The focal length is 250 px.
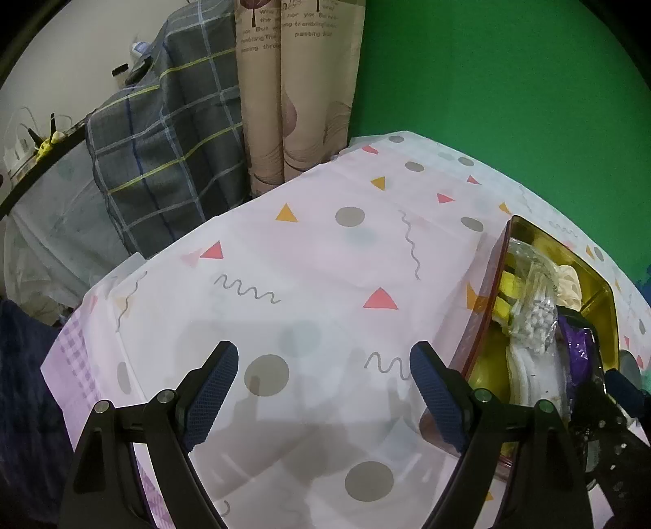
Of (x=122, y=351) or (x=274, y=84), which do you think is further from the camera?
(x=274, y=84)

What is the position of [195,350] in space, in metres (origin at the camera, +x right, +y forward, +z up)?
(-0.105, 0.180, -0.061)

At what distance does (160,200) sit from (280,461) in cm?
60.2

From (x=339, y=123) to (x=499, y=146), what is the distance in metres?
0.335

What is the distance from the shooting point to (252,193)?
500 mm

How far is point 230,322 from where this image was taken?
19.7cm

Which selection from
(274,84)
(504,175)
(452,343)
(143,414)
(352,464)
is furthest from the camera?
(504,175)

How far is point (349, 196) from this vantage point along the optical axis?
0.968 ft

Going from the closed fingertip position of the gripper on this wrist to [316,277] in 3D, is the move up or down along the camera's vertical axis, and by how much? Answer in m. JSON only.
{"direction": "up", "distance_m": 0.034}

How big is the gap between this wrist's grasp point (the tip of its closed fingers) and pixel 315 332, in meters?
0.060

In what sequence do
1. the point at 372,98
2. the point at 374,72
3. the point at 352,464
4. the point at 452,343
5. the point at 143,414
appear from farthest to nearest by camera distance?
the point at 372,98 → the point at 374,72 → the point at 452,343 → the point at 352,464 → the point at 143,414

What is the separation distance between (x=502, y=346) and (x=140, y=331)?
325 mm

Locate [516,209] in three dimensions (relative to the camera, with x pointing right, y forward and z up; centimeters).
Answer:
(29.3, 29.0, 10.3)

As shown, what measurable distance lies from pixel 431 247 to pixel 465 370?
0.481ft

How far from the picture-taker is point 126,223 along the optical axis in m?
0.476

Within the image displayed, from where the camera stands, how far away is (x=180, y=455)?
0.045 meters

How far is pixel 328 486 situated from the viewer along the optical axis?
0.397 feet

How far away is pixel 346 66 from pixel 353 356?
0.495m

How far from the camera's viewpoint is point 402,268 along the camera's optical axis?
8.88 inches

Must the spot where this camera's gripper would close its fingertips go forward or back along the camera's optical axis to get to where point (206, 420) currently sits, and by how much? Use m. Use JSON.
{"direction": "back", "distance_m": 0.056}

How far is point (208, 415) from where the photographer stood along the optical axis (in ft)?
0.250

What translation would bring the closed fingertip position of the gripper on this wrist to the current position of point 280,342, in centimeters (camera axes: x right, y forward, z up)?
(-3.3, 5.5, -1.5)

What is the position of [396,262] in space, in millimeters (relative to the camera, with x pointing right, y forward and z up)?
(68, 229, 13)

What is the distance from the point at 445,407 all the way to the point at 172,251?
11.13 inches

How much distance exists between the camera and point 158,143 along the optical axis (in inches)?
16.01

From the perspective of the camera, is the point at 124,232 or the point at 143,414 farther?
the point at 124,232

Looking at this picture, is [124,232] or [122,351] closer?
[122,351]
